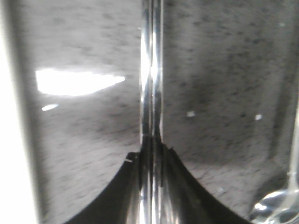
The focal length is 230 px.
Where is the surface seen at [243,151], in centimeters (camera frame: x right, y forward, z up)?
(5.9, 14.4, -2.8)

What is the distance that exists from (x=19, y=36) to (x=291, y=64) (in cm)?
14.6

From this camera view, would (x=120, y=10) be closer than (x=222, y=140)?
Yes

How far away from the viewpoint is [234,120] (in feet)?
0.45

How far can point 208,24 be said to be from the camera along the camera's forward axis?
0.392 feet

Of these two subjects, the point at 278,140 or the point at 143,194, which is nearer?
the point at 143,194

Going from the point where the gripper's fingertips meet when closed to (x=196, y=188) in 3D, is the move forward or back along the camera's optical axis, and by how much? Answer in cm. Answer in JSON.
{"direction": "back", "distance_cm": 3.7}

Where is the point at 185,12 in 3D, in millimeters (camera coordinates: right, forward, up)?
(19, 118, 48)

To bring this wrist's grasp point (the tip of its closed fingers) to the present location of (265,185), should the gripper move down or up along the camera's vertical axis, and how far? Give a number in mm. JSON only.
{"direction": "down", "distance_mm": 20}

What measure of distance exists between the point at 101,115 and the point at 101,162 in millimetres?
33

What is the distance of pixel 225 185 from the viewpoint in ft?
0.50

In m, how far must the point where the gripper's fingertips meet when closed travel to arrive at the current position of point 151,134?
0.02

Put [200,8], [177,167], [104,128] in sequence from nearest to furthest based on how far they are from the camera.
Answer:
1. [177,167]
2. [200,8]
3. [104,128]

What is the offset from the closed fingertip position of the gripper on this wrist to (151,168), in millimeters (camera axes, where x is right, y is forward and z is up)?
(-1, 4, 0)

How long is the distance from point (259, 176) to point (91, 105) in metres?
0.12

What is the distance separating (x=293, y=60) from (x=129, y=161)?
103 mm

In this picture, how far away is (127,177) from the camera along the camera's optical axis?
0.287 feet

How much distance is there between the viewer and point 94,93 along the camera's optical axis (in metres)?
0.13

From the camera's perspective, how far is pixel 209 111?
0.444ft

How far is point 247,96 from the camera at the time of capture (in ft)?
0.43

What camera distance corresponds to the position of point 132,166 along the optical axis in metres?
0.10

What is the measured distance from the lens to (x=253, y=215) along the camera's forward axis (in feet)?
0.52

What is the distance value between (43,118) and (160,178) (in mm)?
77

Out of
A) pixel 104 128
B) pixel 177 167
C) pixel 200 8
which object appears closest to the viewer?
pixel 177 167

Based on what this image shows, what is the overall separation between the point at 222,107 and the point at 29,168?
0.12 meters

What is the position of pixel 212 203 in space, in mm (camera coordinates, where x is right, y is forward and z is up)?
(20, 70, -29)
